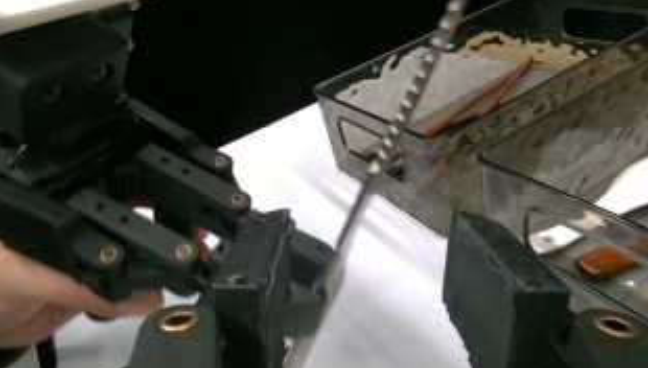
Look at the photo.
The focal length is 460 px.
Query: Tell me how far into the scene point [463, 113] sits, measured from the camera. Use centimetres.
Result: 42
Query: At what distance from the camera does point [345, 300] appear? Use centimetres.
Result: 28
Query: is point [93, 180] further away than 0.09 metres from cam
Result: yep
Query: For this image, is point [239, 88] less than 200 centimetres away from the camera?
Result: yep
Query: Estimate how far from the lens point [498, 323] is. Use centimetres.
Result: 7
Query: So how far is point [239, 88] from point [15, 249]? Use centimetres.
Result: 71
